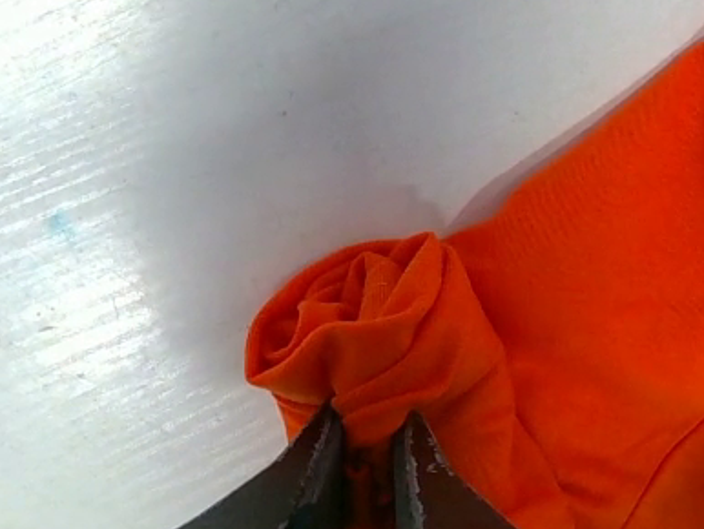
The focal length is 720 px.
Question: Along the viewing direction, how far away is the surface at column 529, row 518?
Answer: approx. 16.1 centimeters

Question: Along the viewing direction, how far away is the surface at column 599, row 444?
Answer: approx. 16.6 centimeters

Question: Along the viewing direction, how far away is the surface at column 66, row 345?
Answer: approx. 14.8 centimeters

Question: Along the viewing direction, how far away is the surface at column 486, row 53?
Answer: approx. 13.9 centimeters

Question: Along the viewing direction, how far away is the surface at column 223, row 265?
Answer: approx. 14.7 centimeters

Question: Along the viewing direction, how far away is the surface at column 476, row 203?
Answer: approx. 15.1 centimeters

